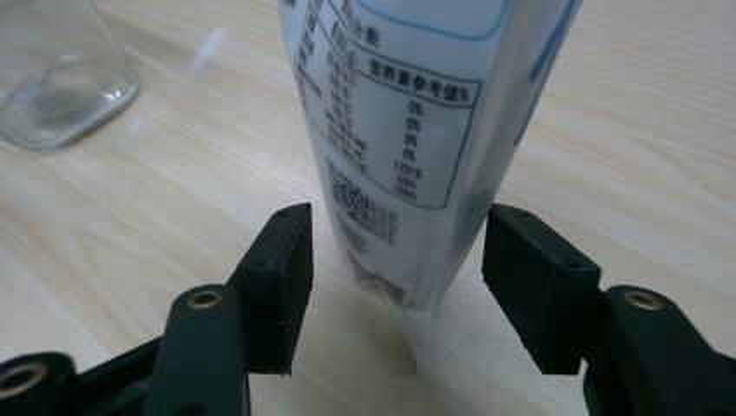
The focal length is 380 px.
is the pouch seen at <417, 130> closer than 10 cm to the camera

yep

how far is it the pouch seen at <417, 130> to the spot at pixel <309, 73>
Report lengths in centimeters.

2.6 cm

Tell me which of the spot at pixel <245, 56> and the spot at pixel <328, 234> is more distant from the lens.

the spot at pixel <245, 56>

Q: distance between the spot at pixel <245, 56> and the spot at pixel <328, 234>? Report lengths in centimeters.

14.1 cm

